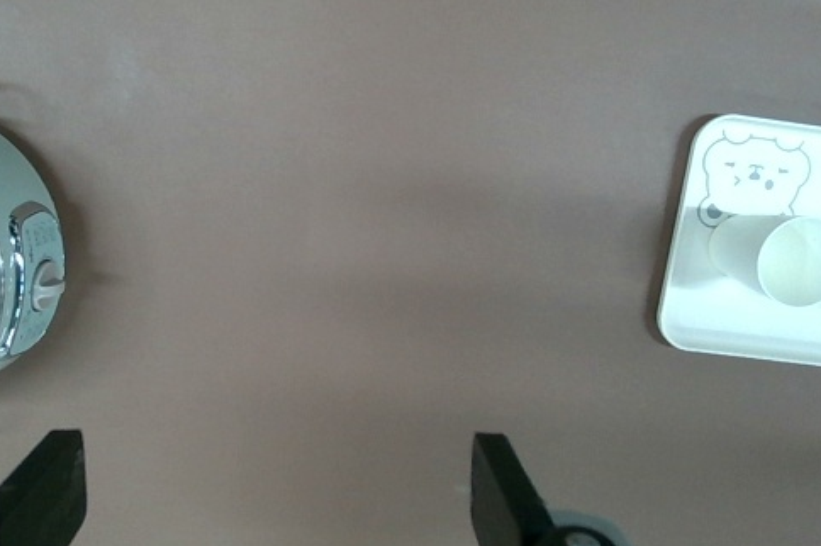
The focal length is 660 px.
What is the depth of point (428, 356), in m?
0.616
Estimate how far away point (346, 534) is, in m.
0.637
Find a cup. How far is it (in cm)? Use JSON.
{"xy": [794, 260], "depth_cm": 52.9}
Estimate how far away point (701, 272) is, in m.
0.610
